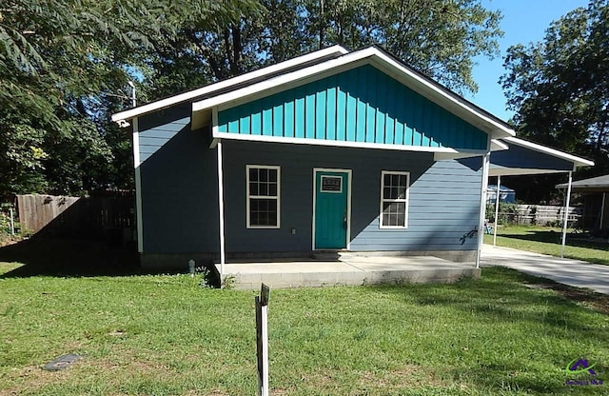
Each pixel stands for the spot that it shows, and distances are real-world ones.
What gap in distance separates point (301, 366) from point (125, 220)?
9623 mm

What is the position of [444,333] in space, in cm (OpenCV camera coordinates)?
(175, 169, 410)

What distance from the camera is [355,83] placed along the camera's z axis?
6.07 meters

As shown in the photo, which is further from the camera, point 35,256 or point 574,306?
point 35,256

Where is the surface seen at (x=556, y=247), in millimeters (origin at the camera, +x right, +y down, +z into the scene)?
(10146, 2014, 13234)

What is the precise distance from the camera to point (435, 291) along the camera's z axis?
614cm

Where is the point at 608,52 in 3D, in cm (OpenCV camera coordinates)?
(2111, -1008, 2280)

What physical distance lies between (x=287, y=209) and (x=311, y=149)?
1.57 m

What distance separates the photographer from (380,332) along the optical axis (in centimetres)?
405

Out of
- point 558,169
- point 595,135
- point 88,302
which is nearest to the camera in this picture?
point 88,302

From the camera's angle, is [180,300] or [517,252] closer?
[180,300]

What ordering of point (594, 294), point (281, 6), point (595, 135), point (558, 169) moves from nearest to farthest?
point (594, 294)
point (558, 169)
point (281, 6)
point (595, 135)

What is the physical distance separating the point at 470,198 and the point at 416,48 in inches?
459

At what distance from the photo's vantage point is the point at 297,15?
17.1 m

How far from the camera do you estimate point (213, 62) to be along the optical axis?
18719 millimetres

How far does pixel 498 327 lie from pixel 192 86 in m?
17.0

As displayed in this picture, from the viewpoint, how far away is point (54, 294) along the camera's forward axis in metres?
5.41

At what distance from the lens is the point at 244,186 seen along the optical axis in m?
7.61

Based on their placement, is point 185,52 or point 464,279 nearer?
point 464,279

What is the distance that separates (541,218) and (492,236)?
35.8 feet

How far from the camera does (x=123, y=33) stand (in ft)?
13.1

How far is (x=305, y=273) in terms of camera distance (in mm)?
6211

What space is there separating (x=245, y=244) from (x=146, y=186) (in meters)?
2.51
